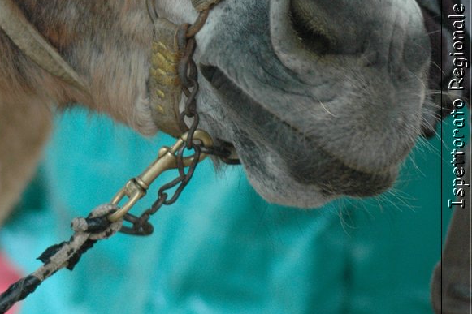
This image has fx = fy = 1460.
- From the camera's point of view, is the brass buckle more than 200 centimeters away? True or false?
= False.
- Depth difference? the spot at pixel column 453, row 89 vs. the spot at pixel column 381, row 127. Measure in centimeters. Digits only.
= 20.4
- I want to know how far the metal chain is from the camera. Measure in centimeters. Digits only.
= 107.0
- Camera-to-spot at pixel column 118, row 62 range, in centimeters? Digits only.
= 109.7
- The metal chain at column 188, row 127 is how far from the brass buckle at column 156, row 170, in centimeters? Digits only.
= 5.2
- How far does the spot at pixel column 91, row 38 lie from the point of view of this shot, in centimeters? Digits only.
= 111.4
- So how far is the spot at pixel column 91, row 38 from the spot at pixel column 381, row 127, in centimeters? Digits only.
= 24.3
